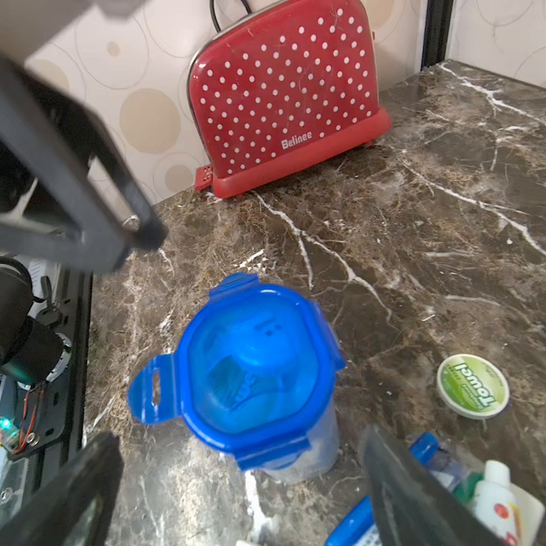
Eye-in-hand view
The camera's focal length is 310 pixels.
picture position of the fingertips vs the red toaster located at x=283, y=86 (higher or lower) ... lower
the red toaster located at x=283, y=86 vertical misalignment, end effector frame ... 111 millimeters up
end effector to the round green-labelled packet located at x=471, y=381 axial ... 117 millimeters
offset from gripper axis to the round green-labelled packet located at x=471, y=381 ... 179 millimeters right, then 92 millimeters down
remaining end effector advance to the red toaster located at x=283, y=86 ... 391 millimeters
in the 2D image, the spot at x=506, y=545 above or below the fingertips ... below
